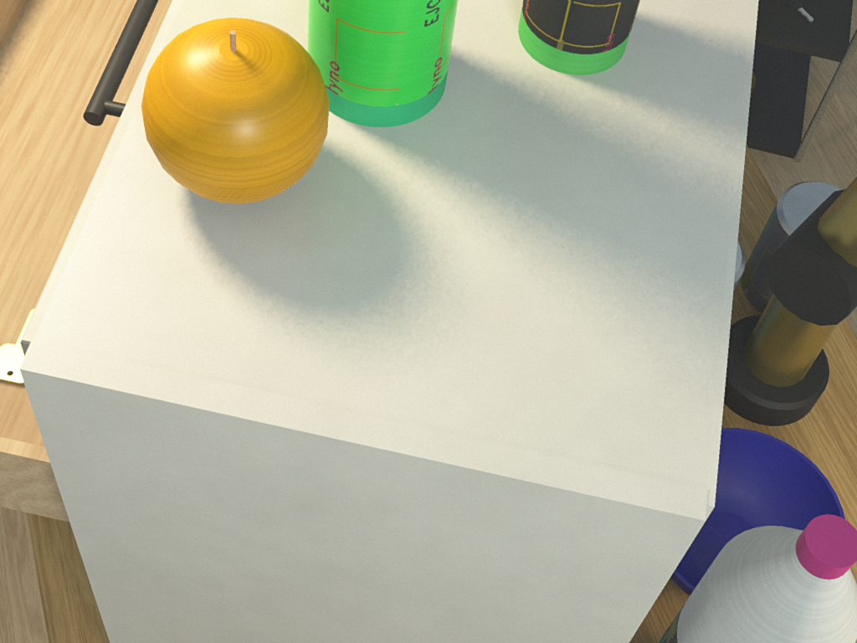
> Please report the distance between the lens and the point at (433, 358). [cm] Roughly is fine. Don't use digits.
fifty-seven centimetres
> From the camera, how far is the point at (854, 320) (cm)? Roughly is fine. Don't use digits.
two hundred fifteen centimetres
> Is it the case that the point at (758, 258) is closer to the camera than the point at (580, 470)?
no
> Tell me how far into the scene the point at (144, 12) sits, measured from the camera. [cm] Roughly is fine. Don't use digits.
seventy-five centimetres
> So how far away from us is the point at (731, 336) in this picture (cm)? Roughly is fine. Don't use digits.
one hundred nine centimetres
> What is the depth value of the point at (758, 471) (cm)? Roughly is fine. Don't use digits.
one hundred three centimetres
